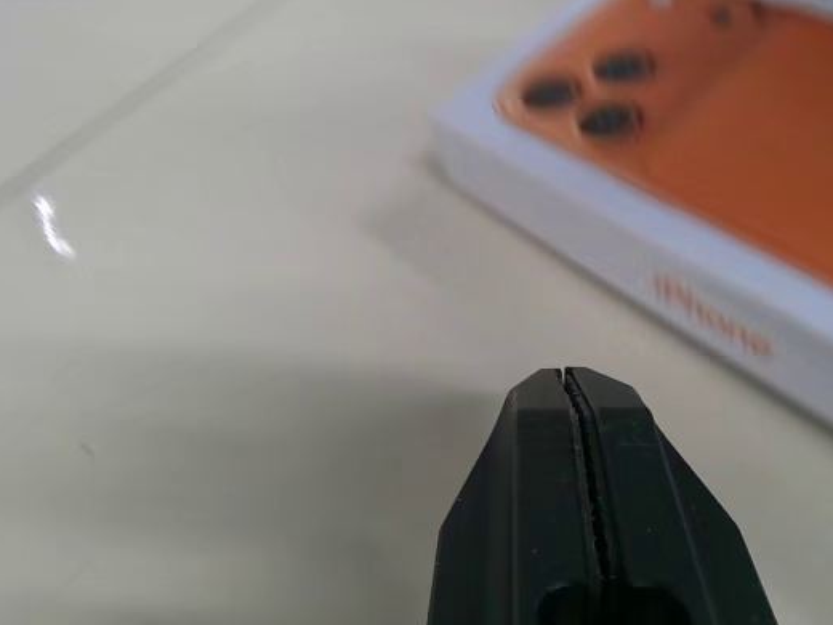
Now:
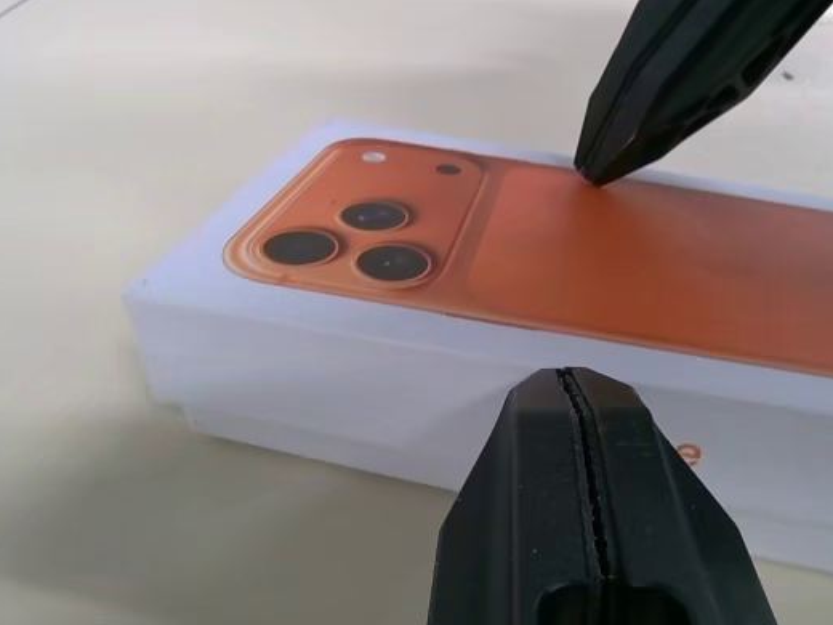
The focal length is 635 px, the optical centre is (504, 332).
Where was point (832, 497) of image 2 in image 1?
out of view
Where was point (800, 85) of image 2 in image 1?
out of view
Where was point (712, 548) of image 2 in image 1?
on the gripper
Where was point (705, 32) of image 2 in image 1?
out of view
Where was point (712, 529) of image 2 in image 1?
on the gripper
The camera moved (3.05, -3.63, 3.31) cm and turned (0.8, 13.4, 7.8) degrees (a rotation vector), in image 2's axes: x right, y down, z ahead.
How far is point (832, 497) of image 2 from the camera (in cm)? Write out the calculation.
Match in image 1: out of view, so can't triangulate
Depth ≈ 11.1 cm
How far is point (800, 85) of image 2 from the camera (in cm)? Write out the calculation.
Match in image 1: out of view, so can't triangulate
Depth ≈ 30.9 cm
